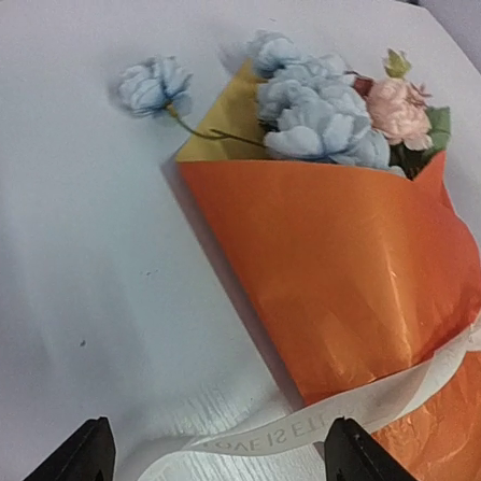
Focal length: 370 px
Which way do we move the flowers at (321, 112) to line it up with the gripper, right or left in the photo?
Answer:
Left.
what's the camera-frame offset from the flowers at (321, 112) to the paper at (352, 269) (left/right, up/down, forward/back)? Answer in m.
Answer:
Right 0.017 m, down 0.096 m, forward 0.001 m.
